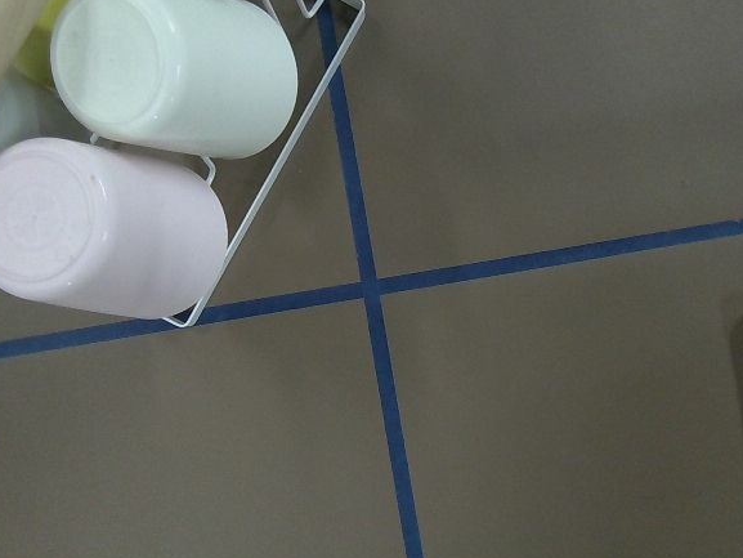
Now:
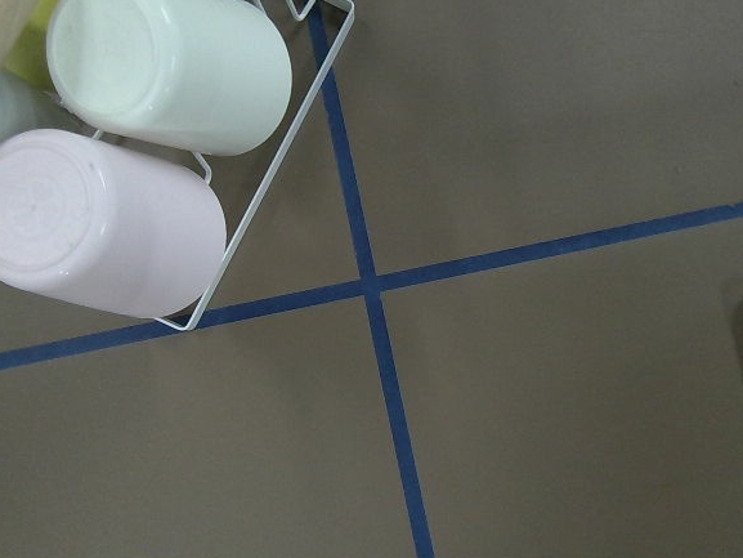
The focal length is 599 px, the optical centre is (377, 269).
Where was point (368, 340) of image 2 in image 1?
[366, 343]
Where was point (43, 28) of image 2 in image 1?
[48, 32]
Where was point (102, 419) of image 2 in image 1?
[101, 411]
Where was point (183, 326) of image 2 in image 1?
[183, 323]
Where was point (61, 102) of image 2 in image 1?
[65, 106]
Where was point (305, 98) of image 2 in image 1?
[312, 98]
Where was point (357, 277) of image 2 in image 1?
[357, 280]
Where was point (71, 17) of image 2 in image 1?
[76, 24]
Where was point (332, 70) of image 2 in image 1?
[340, 69]
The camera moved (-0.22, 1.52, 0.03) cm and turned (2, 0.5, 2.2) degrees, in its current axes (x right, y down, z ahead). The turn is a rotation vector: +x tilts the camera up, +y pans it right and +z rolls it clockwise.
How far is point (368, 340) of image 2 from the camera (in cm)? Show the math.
In image 1: (366, 343)
Lens distortion: small
Without the rotation = (366, 343) rotated by (-2, -0.5, -2.2) degrees = (364, 365)
Shift in y = 365 − 340 = 25 px
Pixels from centre = 365 − 269 = 96 px
Depth = (focal length × move down − pixels from centre × move ahead) / shift = (599 × 1.52 − 96 × 0.03) / 25 = (910.48 − 2.88) / 25 = 907.6 / 25 = 36.3 cm
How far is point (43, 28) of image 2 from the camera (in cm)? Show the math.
In image 1: (48, 32)
Lens distortion: small
Without the rotation = (48, 32) rotated by (-2, -0.5, -2.2) degrees = (37, 67)
Shift in y = 67 − 28 = 39 px
Pixels from centre = 67 − 269 = -202 px
Depth = (focal length × move down − pixels from centre × move ahead) / shift = (599 × 1.52 − (-202) × 0.03) / 39 = (910.48 − (-6.06)) / 39 = 916.54 / 39 = 23.5 cm
